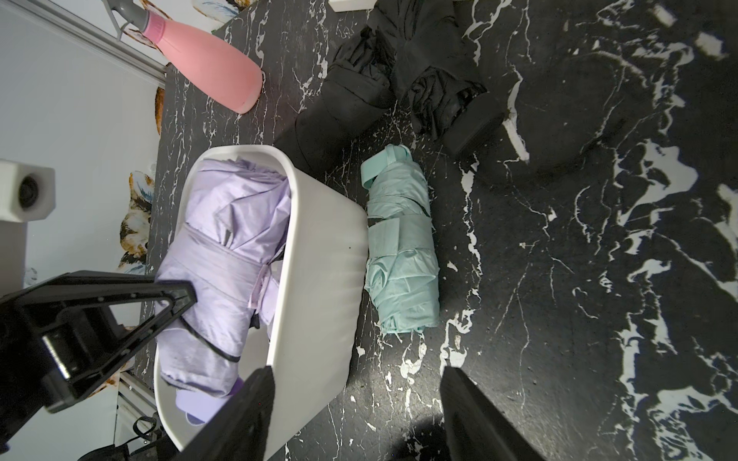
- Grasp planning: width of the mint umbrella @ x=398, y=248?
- Approx. 5.8 cm.
